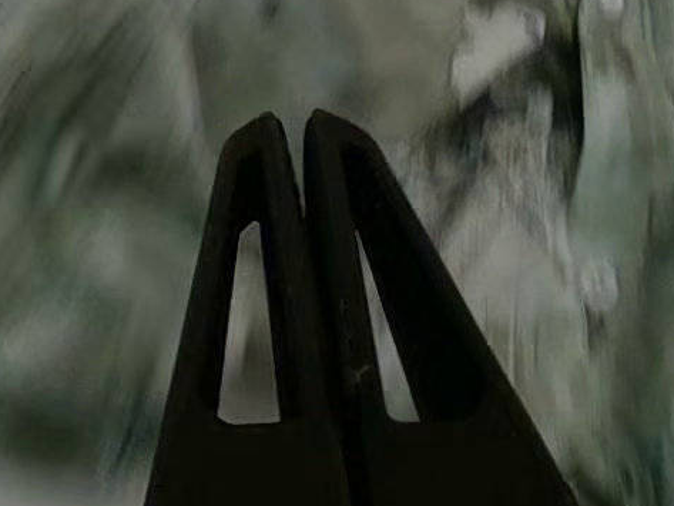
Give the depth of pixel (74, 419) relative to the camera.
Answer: Depth: 257 mm.
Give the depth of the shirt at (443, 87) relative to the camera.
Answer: Depth: 296 mm.
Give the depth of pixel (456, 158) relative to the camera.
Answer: Depth: 296 mm.
